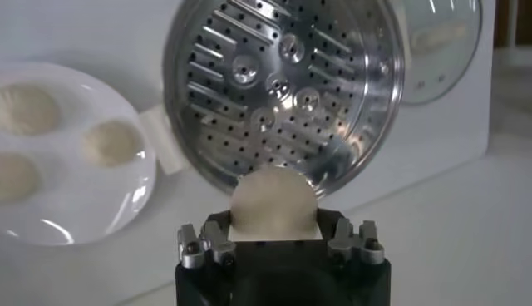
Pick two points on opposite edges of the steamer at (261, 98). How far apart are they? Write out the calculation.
Real size: about 28.9 cm
Endpoints: (165, 98), (400, 98)
Size in the image = 400 - 165 = 235 px
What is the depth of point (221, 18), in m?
0.344
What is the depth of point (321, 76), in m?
0.402
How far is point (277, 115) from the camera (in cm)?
40.1
